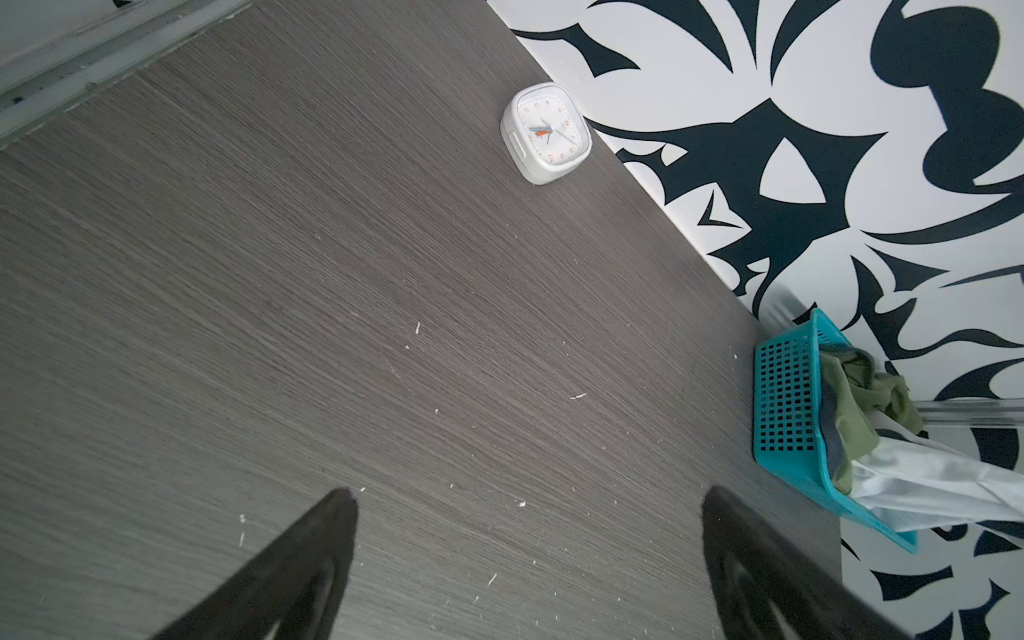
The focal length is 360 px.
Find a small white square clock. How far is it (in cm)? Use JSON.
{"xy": [545, 132], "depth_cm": 39.6}
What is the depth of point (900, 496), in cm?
52.2
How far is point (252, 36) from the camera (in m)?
0.290
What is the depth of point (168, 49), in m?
0.257
